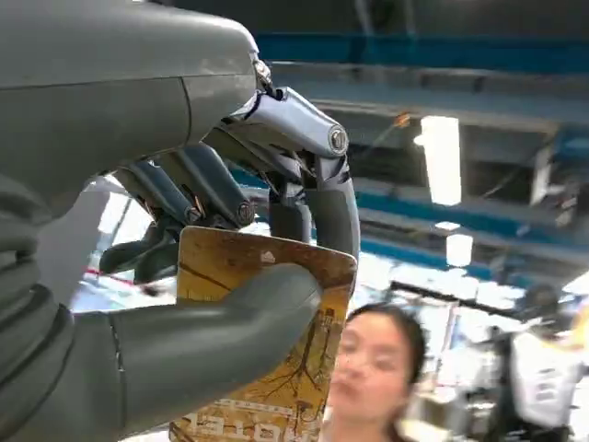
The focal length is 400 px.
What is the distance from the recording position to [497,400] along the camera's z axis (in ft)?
5.860

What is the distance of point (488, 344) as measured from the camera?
185.3cm

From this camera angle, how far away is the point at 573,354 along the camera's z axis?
1.749m

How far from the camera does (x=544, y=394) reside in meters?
1.692

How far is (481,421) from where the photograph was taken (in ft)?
5.873
